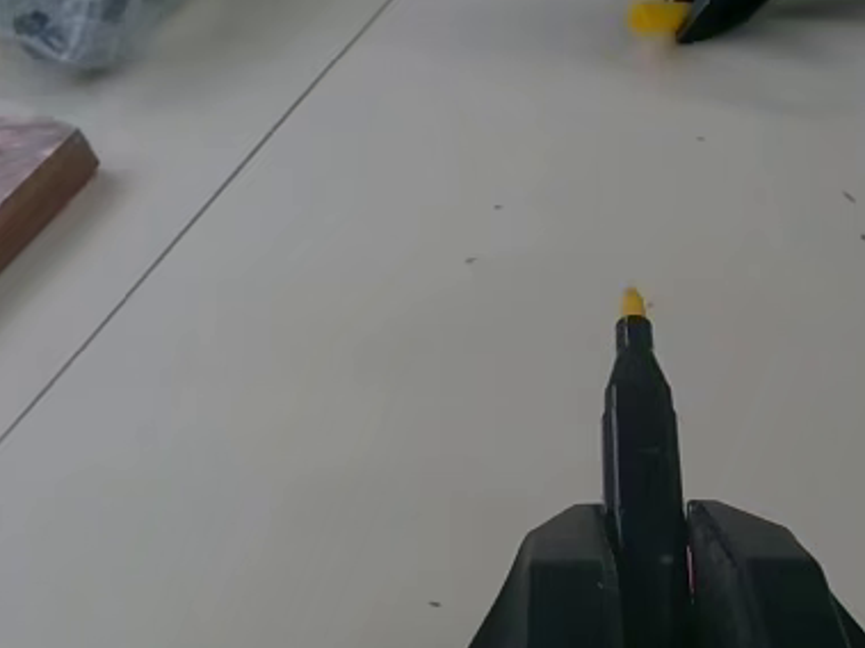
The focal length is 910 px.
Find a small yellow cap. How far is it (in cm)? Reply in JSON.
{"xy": [651, 17], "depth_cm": 35.9}
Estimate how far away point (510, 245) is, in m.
0.29
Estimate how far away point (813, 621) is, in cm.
7.0
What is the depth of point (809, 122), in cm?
31.5
